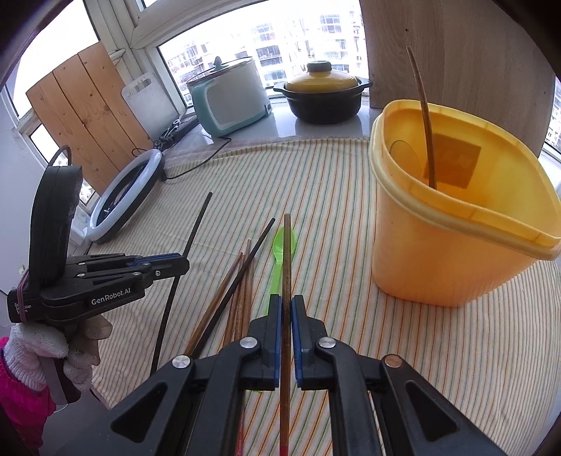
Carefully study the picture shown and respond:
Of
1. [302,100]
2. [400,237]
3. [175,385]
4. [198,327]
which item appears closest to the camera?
[175,385]

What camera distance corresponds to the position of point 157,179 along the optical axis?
0.342 m

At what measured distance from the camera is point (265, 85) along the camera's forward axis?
498mm

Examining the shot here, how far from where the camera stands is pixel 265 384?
0.062 meters

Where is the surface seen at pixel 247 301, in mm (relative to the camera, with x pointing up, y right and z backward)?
(-57, -34, -206)

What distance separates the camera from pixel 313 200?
25.8 centimetres

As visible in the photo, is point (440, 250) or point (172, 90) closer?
point (440, 250)

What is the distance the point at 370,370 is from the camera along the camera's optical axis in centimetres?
6.4

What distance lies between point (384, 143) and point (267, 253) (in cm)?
17.0

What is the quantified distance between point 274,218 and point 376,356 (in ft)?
0.576

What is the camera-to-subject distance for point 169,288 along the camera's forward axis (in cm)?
23.8

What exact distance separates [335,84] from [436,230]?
1.141ft

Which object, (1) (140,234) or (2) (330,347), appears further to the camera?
(1) (140,234)

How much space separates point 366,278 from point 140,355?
0.901 feet

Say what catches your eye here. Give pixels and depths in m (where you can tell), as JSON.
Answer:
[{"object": "brown stick", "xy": [286, 253]}, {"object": "yellow cup", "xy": [448, 224], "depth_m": 0.065}]

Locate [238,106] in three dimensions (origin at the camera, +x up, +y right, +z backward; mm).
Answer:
(285, -91, -378)

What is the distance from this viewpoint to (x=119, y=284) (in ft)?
0.355

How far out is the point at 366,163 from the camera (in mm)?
276
